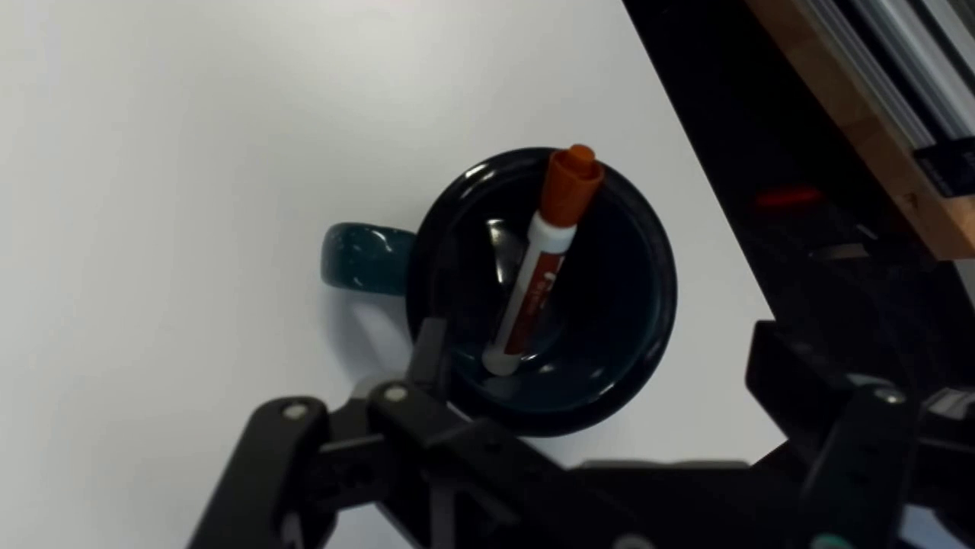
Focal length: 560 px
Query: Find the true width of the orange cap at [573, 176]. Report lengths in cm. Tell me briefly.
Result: Best guess: 1.7 cm.
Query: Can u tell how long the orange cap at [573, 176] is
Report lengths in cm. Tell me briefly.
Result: Roughly 3.0 cm at its longest.
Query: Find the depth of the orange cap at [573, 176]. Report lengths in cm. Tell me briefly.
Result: The depth is 18.6 cm.
